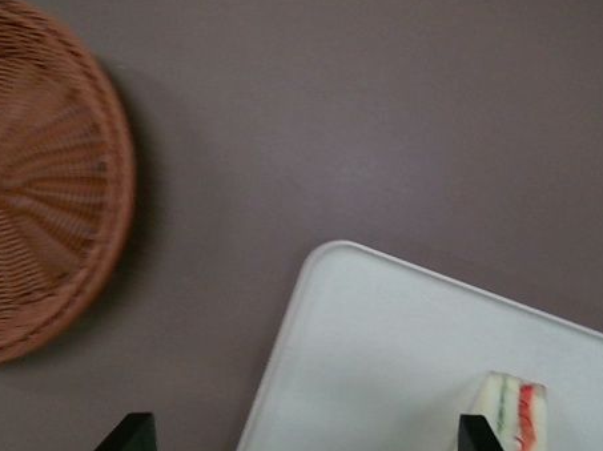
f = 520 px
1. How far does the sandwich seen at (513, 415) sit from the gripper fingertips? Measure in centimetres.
About 28.6 centimetres.
